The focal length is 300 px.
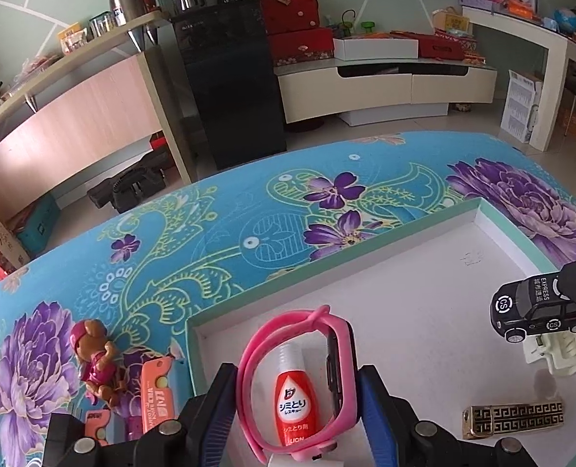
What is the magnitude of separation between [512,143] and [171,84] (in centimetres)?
172.3

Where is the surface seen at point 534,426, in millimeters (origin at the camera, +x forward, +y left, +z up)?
(111, -160, -112)

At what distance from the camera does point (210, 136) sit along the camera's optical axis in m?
1.174

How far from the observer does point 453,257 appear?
9.39 inches

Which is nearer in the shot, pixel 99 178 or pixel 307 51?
pixel 307 51

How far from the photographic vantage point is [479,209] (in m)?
0.256

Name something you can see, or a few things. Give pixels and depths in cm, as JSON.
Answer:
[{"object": "toy car", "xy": [533, 309], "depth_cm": 11.2}, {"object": "floral cloth", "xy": [240, 212], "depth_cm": 32.1}, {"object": "pink smartwatch", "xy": [340, 378], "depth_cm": 9.9}, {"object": "red-and-white bottle", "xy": [292, 399], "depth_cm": 15.8}, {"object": "black block", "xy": [58, 436], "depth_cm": 13.5}, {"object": "white tray", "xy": [391, 270], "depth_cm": 23.9}]

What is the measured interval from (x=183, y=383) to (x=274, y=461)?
0.302ft

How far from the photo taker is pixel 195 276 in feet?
0.886

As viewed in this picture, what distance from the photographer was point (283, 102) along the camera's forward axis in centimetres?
118.9

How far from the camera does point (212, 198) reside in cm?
34.6

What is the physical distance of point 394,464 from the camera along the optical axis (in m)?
0.056

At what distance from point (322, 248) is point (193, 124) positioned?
1266 millimetres

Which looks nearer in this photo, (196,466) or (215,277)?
(196,466)

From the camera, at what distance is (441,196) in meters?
0.299

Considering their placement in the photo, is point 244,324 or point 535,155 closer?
point 244,324

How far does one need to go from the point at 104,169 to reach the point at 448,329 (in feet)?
5.594

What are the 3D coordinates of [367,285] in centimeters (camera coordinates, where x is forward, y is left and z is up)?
(23.2, -6.4, -4.1)
